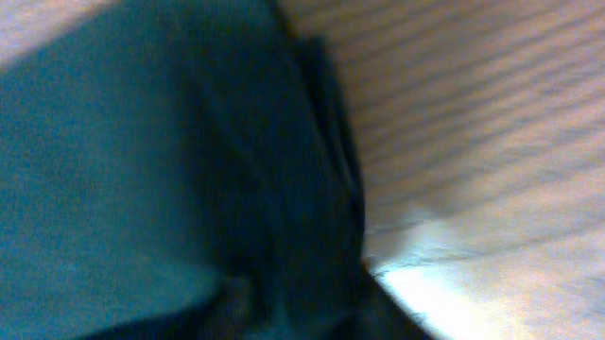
- What's the spatial distance between the spot at pixel (351,69) and the spot at pixel (127,162)? I need it in centimeters. Just the number.
= 6.7
- What's the camera depth reading for the spot at pixel (197,129)? I need it in centimeters. Just the number.
= 8.3
- How far away from the viewer does the spot at pixel (231,190) sit? I need it in centimeters. Just the number.
= 8.7
